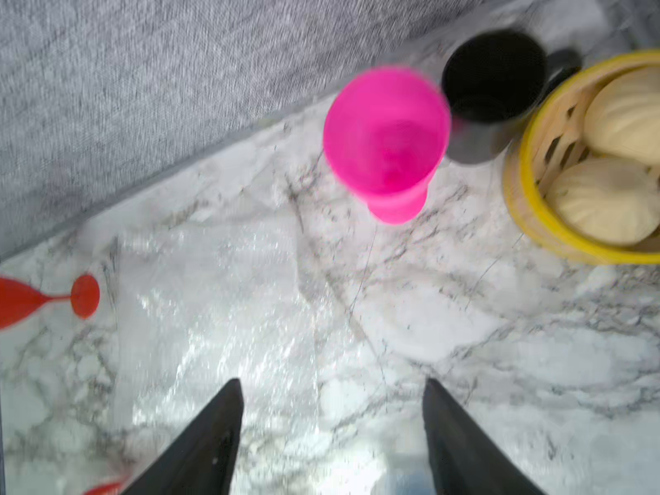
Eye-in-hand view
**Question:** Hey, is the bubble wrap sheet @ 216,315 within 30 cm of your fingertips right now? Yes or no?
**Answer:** No

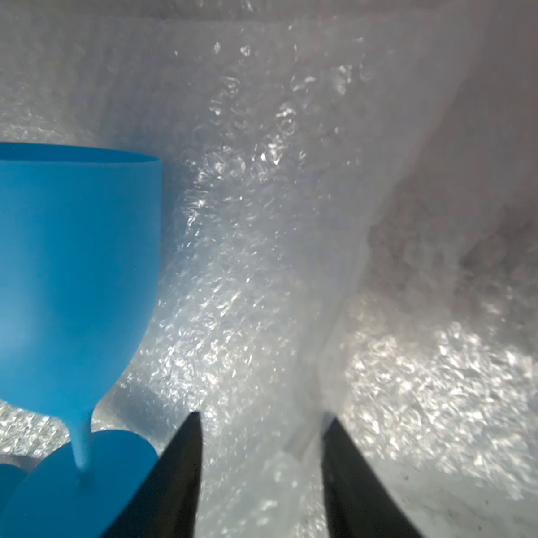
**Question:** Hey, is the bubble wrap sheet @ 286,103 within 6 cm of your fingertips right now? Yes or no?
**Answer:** No

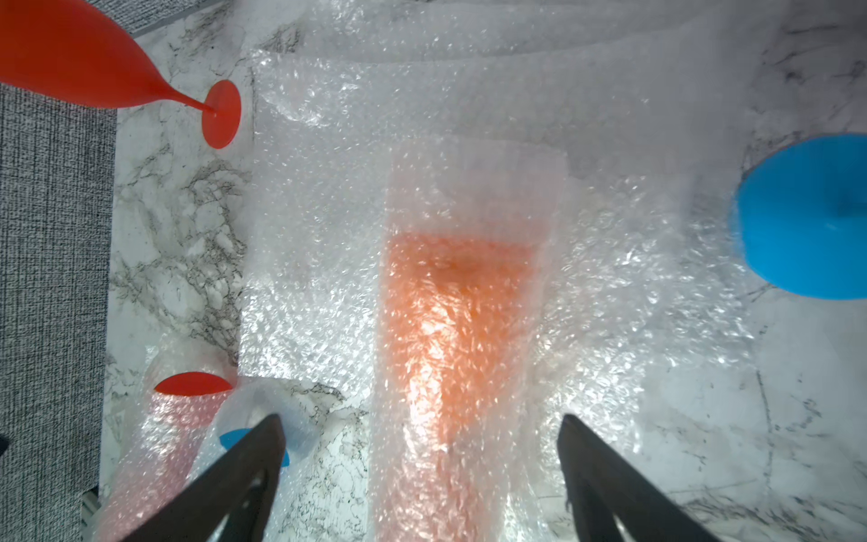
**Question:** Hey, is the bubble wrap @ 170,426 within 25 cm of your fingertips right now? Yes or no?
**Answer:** No

